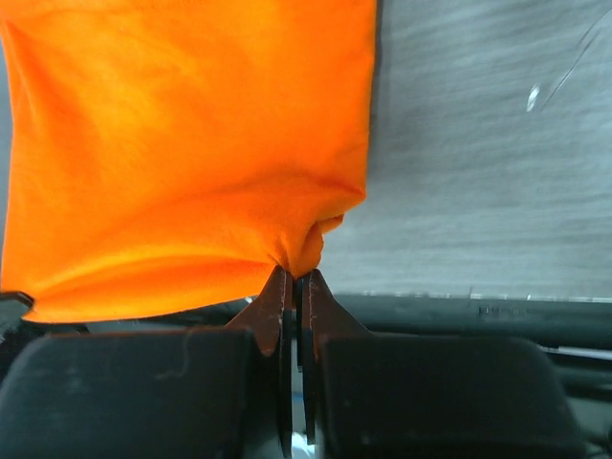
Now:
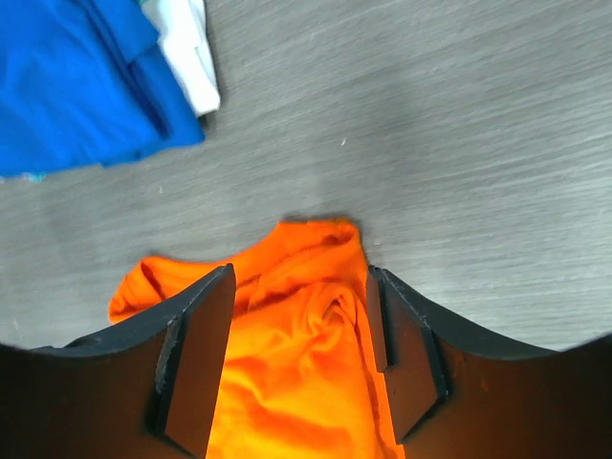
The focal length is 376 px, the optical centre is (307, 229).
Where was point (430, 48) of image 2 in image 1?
out of view
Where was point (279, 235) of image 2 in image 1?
out of view
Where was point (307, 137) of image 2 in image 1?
out of view
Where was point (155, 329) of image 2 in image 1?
on the gripper
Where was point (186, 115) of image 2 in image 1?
out of view
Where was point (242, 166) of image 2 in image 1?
out of view
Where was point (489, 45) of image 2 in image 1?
out of view
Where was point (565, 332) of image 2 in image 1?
out of view
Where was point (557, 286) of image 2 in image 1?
out of view
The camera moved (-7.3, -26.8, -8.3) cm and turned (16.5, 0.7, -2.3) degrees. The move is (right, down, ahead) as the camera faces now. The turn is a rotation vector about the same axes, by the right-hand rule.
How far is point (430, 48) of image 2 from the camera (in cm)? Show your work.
In image 1: out of view, so can't triangulate
Depth by eye ≈ 19.5 cm
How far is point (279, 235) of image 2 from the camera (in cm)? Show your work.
In image 1: out of view, so can't triangulate
Depth by eye ≈ 25.0 cm
